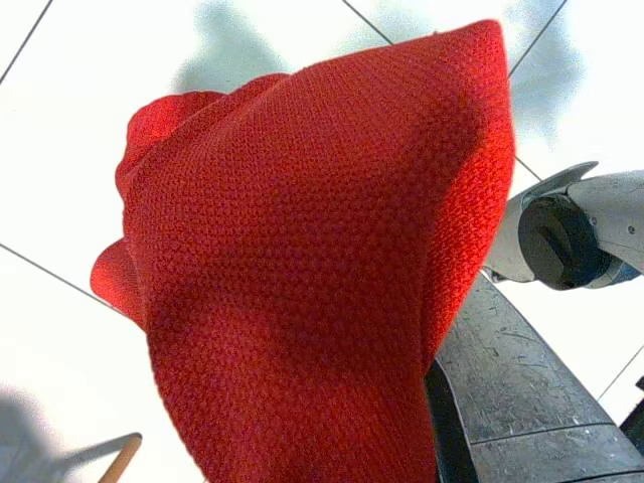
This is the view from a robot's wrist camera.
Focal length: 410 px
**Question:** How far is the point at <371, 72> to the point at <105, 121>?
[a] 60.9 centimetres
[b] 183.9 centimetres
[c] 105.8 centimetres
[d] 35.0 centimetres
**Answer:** [a] 60.9 centimetres

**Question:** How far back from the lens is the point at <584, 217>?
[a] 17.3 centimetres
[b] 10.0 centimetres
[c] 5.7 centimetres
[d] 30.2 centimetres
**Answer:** [d] 30.2 centimetres

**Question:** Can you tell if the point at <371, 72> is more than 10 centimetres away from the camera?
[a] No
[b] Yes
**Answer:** [a] No

